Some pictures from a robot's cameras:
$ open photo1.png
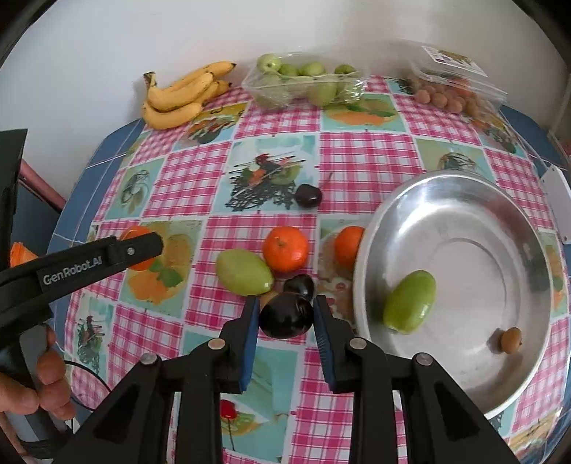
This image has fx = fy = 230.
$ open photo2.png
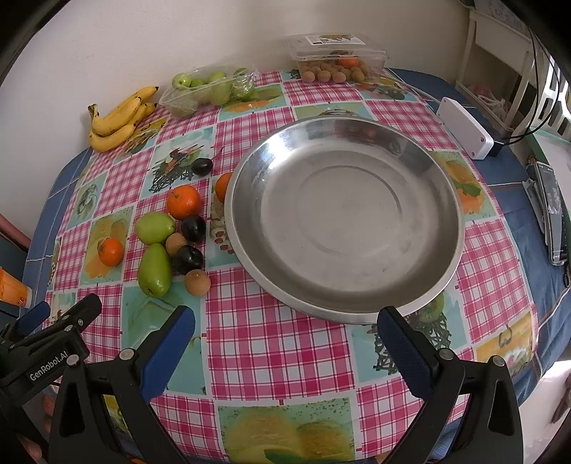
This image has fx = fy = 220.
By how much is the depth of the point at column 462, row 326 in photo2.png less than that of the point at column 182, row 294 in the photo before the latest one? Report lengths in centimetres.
6.6 centimeters
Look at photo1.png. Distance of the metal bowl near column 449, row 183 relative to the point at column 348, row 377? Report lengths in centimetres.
20.8 centimeters
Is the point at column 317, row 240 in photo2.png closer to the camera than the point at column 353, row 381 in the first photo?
no
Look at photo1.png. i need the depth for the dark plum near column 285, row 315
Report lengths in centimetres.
10.8 centimeters
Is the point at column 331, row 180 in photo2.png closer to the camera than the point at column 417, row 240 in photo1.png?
no
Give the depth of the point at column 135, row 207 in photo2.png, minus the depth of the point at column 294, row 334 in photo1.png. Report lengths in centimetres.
15.6 centimeters
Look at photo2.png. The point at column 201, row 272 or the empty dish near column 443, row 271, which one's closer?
the empty dish near column 443, row 271
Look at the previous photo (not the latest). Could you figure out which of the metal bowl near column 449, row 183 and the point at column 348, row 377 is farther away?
the metal bowl near column 449, row 183
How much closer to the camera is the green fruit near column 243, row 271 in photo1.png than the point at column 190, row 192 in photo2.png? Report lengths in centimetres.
4.1 centimeters
